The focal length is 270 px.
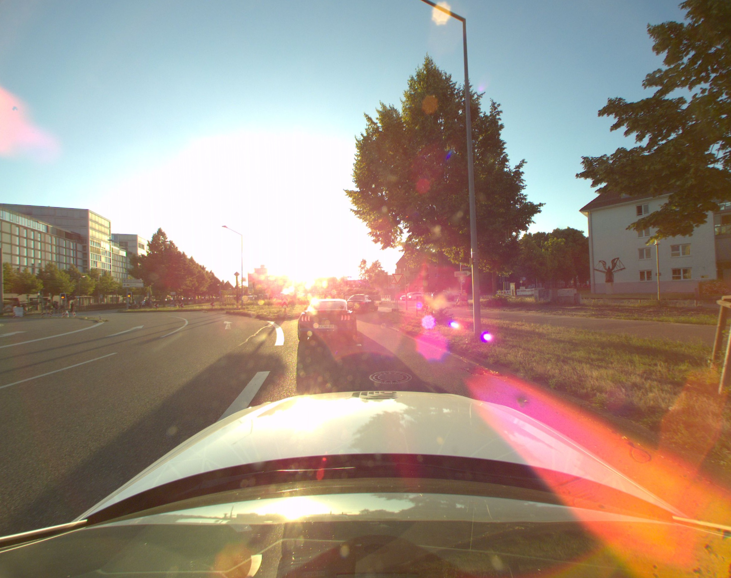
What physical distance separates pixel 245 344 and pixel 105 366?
3.23 m

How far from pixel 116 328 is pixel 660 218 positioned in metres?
20.0

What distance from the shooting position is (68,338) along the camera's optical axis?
35.1 ft

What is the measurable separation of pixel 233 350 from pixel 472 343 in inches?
257

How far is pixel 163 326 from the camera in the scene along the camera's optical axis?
14.3m

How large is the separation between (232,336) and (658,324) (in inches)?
595

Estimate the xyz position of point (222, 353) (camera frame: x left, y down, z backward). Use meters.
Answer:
(3.95, 1.73, -7.31)

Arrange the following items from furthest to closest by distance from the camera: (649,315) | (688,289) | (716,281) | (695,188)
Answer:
(688,289), (716,281), (649,315), (695,188)

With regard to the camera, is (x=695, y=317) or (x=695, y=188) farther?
(x=695, y=317)

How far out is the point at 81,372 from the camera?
18.5ft

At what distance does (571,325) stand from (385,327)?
7.08 m

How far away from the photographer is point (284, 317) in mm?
17538

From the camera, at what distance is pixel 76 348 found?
8443 mm

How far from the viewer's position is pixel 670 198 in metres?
3.79

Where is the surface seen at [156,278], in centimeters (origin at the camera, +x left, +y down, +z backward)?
(3763, -162, -4795)

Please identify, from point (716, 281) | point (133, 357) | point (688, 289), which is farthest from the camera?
point (688, 289)

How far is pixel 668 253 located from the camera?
3230 centimetres

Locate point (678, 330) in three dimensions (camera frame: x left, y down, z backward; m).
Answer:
(-9.18, 1.25, -8.15)

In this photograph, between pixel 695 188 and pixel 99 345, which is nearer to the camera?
pixel 695 188

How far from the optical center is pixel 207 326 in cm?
1420

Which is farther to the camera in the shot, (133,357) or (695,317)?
(695,317)

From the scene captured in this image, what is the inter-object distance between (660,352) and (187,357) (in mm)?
10497

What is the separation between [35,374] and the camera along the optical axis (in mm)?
5519
